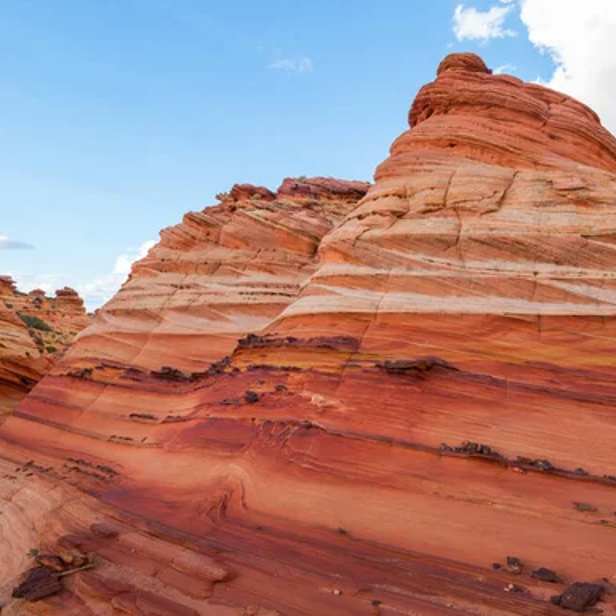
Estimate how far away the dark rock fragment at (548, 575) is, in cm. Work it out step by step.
Edge pixels: (531, 571), (562, 579)
Physical span ≈ 31.9 cm
Span in the image = sqrt((562 - 531)^2 + (579 - 571)^2) = 32 px
Focal length ≈ 520 px
Depth = focal length * physical span / span in the image = 520 * 31.9 / 32 = 518.4 cm
